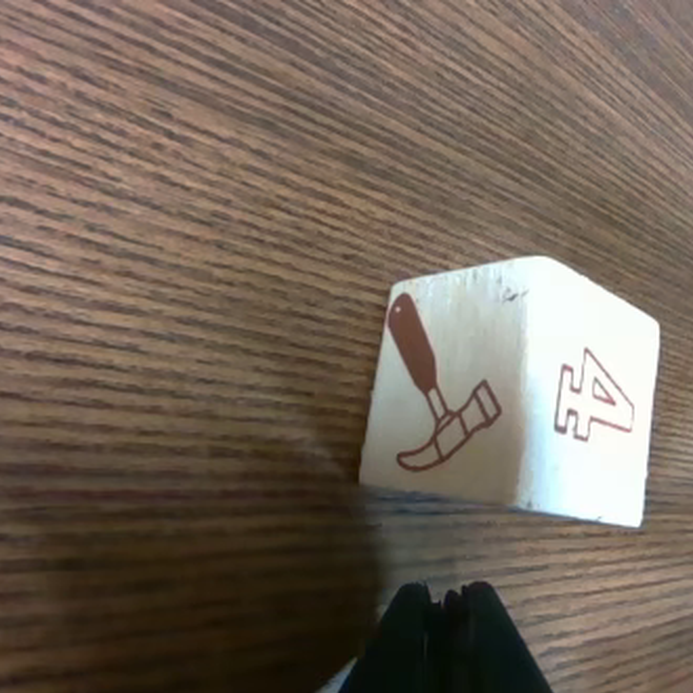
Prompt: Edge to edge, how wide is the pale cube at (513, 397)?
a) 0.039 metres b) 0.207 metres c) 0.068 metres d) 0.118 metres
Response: a)

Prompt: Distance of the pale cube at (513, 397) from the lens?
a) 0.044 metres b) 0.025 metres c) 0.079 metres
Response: c)

